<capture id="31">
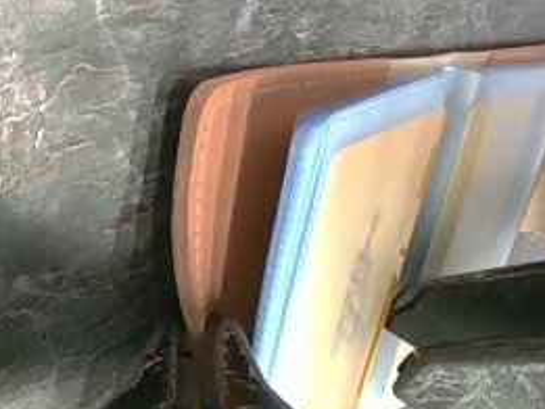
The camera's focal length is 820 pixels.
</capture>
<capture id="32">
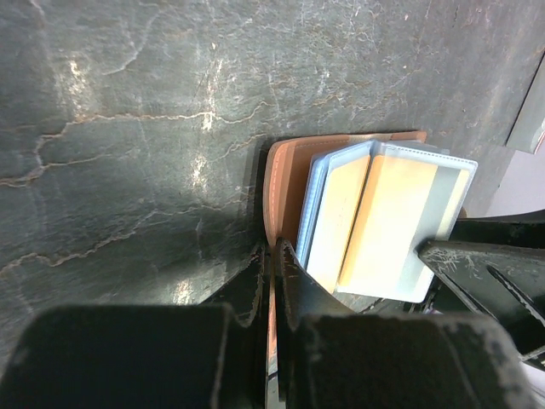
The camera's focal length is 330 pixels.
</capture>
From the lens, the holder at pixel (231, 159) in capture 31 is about 5.3 inches away.
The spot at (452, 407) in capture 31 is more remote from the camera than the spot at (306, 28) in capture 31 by 1.2 inches.
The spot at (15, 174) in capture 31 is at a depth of 4.3 inches.
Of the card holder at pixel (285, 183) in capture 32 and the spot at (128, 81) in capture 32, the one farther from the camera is the card holder at pixel (285, 183) in capture 32.
